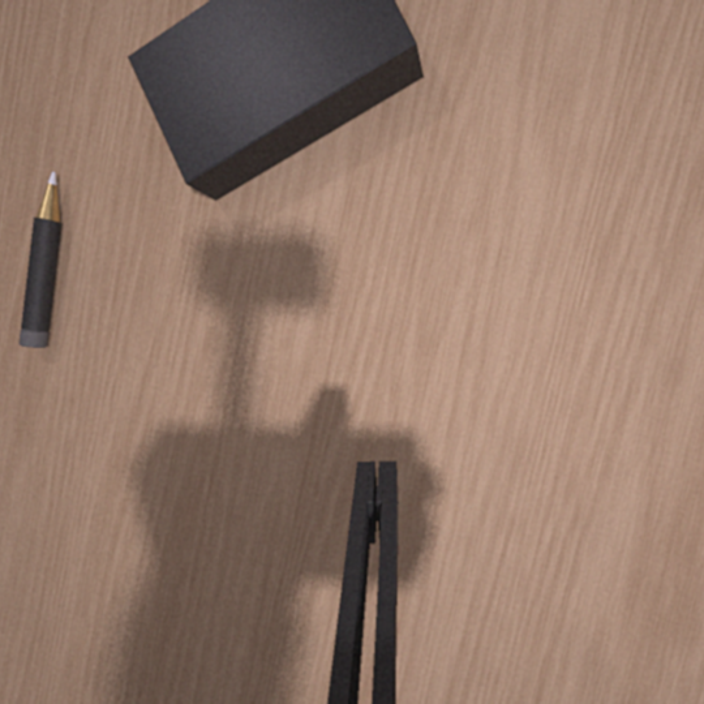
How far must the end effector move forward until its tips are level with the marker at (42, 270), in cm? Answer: Roughly 17 centimeters.
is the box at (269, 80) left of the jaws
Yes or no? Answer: Yes.
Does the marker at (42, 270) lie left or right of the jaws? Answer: Left.
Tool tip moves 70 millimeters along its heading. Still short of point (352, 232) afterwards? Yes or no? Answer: Yes.
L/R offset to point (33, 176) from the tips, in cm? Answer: Left 23 centimeters.
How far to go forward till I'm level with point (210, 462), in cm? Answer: Roughly 10 centimeters.
